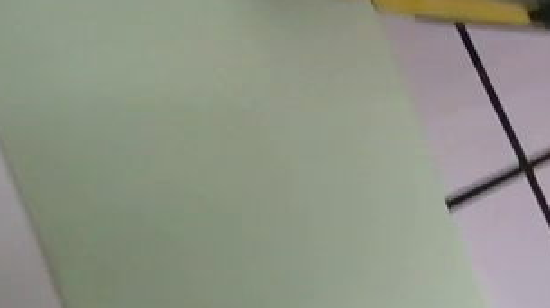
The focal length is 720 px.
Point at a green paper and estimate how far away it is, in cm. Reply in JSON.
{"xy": [215, 150], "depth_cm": 19.1}
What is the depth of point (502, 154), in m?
0.238
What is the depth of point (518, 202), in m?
0.235
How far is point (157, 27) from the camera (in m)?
0.193
